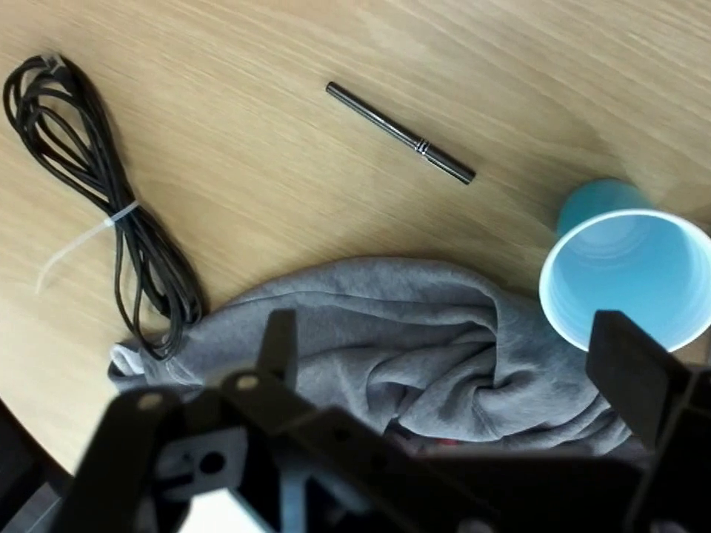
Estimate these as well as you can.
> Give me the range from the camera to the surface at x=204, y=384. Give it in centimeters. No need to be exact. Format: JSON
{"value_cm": 56}
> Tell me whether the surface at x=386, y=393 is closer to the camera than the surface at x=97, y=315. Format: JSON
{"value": true}
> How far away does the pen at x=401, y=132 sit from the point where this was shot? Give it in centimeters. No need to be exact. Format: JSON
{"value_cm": 43}
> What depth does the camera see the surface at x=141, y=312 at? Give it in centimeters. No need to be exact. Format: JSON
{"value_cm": 59}
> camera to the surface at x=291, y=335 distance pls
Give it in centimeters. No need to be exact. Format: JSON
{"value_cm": 14}
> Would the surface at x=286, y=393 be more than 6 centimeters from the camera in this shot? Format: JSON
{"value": true}
